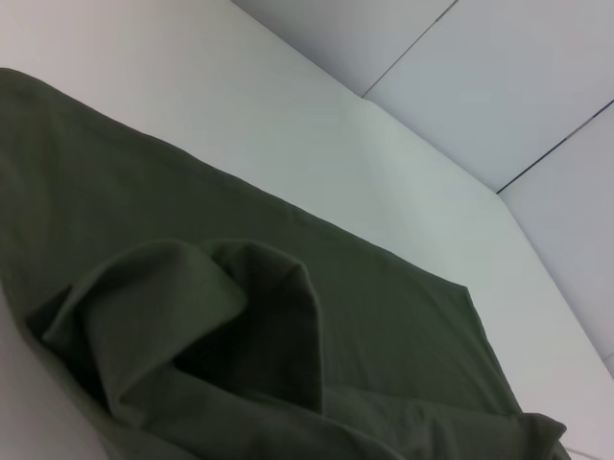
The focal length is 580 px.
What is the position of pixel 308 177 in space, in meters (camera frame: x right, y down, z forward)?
(0.008, -0.057, 0.594)

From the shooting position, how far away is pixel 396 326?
0.507m

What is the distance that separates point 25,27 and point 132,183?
0.493 feet

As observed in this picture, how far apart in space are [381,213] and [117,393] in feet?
1.449

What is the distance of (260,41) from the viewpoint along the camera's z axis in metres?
0.757

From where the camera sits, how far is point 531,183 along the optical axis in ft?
3.619

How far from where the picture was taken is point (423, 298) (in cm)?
58.1

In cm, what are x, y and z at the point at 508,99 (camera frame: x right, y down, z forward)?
(35.1, -22.8, 99.3)

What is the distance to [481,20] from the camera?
88.5 cm

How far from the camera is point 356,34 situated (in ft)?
2.838

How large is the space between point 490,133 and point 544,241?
0.214 meters

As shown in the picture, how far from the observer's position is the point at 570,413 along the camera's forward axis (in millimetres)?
666

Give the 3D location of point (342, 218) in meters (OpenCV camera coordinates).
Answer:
(0.042, -0.016, 0.586)

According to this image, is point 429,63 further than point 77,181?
Yes

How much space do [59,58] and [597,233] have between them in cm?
87.3

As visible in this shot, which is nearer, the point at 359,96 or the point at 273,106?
the point at 273,106

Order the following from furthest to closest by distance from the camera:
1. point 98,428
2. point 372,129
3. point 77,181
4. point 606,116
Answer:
point 606,116
point 372,129
point 77,181
point 98,428

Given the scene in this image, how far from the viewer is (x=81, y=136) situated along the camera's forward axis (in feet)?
1.247

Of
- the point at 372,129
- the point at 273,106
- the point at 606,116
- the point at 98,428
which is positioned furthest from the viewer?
the point at 606,116

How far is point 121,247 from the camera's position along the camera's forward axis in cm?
34.3

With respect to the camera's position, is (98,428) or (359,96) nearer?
(98,428)

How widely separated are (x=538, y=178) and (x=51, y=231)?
975 mm

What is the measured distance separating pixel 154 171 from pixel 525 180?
88.2cm
